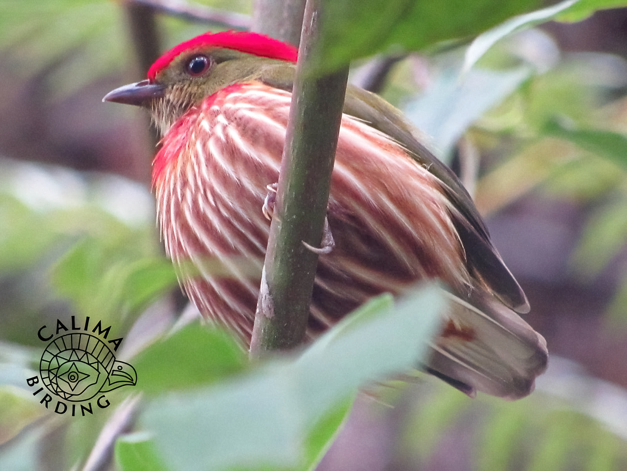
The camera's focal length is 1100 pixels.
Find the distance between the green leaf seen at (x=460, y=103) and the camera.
23.2 cm
